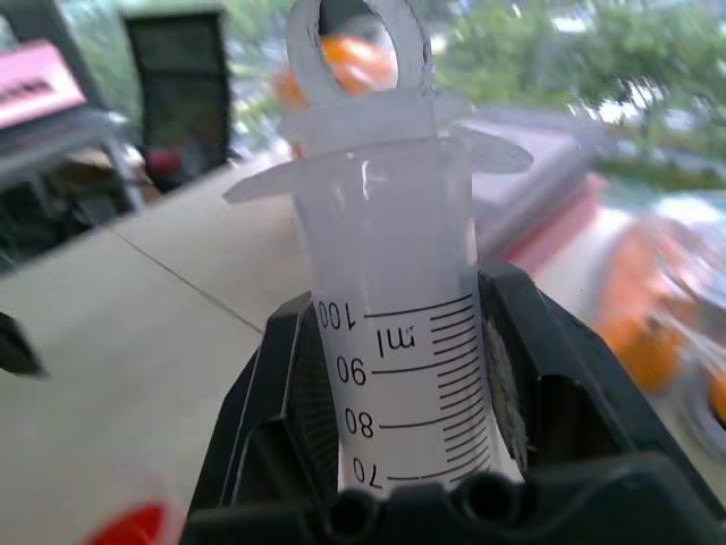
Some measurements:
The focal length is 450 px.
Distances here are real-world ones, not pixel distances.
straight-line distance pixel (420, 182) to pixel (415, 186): 0.1 cm
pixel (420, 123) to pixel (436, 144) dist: 0.5 cm
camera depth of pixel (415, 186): 7.6 cm
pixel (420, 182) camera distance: 7.6 cm
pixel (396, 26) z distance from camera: 7.9 cm
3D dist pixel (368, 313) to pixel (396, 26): 5.1 cm
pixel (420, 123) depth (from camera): 7.8 cm
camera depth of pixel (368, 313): 7.9 cm
